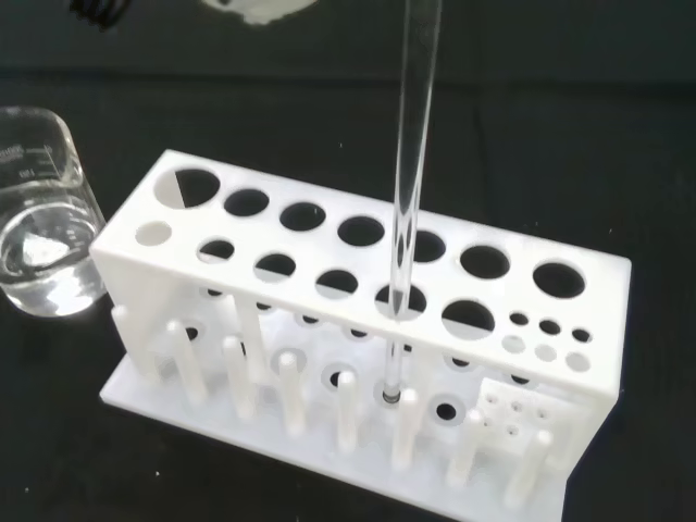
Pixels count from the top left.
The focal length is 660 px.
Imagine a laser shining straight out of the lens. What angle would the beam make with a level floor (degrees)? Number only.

50

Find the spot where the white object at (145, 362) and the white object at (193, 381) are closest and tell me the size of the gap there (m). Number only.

0.02

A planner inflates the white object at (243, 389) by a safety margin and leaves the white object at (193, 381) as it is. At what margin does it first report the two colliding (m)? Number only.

0.02

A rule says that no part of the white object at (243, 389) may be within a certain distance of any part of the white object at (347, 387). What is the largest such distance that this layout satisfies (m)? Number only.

0.04

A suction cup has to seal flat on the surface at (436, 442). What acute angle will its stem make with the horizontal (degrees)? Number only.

88

